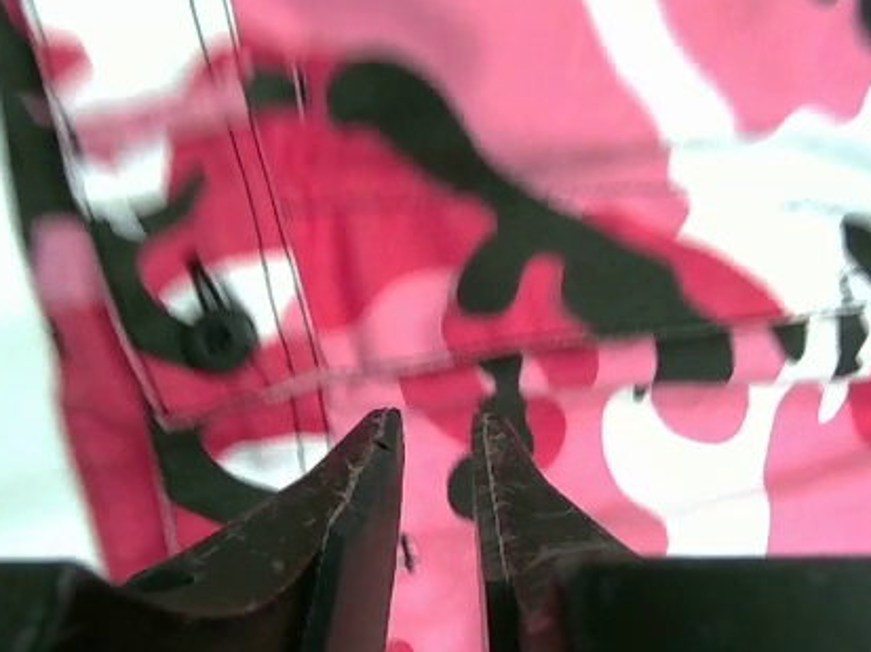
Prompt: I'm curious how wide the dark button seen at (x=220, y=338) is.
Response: 18 mm

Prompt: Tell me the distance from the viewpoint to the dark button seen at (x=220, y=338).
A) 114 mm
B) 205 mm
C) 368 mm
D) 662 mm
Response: B

